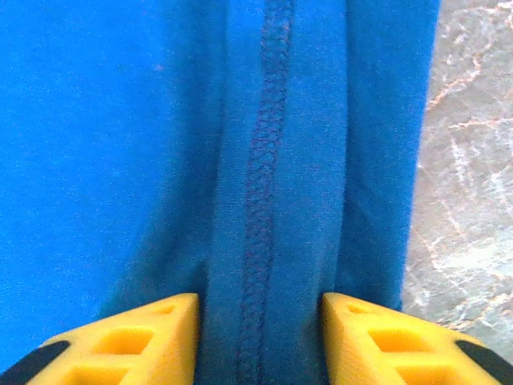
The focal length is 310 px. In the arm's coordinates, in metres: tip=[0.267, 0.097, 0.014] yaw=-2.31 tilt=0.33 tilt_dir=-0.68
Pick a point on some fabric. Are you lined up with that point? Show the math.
Fabric: at (218, 148)
Spot straight below the gripper: (261, 307)
Gap right in the image ≈ -0.012 m
Gap up in the image ≈ 0.047 m
Image right, in the arm's axes = (cos(yaw), sin(yaw)) = (cos(-2.31), sin(-2.31)) = (-0.674, -0.739)
Image up, in the arm's axes = (-sin(yaw), cos(yaw)) = (0.739, -0.674)
Move = gap right · image right + gap up · image up = -0.012 · (-0.674, -0.739) + 0.047 · (0.739, -0.674) = (0.043, -0.023) m
New position = tip + move = (0.267, 0.097) + (0.043, -0.023) = (0.310, 0.074) m
Distance to move = √(0.043² + (-0.023)²) = 0.049 m
Lined up (within 0.02 m)? 0.049 ≥ 0.02, so no
